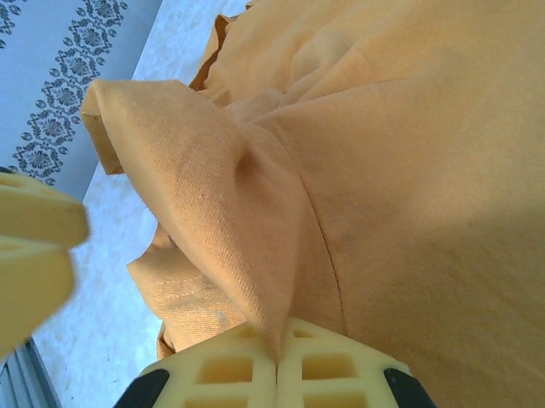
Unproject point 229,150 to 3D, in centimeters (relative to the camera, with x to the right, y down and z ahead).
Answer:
(-1.2, -1.6, 9.5)

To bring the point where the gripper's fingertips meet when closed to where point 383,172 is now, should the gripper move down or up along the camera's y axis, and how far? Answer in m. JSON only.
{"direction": "up", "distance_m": 0.050}

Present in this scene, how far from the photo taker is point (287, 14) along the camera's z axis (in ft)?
0.959

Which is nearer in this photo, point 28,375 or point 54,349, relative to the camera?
point 54,349

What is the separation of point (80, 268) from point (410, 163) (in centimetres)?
48.3

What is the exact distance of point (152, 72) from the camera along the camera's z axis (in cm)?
52.1

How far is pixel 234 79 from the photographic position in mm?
332

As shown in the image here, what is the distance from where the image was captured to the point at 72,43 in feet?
1.896

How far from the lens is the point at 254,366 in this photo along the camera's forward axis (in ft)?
0.216

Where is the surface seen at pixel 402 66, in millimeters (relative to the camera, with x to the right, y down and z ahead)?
(54, -58, 137)

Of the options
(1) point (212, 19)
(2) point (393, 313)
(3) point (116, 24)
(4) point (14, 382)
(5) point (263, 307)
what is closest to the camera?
(5) point (263, 307)

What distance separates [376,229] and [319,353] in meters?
0.070

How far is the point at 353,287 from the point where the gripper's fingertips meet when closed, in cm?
4.1

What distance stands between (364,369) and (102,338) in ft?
1.241

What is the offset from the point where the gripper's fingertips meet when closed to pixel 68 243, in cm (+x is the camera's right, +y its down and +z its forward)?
(-7.6, -2.2, 2.9)

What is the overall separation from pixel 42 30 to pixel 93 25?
8.3 centimetres

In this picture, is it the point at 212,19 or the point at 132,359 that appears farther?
the point at 212,19

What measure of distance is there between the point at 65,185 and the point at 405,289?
2.094ft

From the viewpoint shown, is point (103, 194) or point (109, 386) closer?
point (109, 386)

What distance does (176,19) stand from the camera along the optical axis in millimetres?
520

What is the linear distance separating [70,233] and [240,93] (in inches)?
9.40

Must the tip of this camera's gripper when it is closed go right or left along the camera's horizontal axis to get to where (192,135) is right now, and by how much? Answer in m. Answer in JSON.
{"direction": "left", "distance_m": 0.022}

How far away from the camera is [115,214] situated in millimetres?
444

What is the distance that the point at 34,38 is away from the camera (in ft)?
1.775

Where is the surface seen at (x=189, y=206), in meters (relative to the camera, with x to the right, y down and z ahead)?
(-0.020, 0.000, 0.080)

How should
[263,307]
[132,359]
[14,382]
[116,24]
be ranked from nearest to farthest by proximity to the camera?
1. [263,307]
2. [132,359]
3. [14,382]
4. [116,24]

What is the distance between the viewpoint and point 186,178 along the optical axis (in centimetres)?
8.2
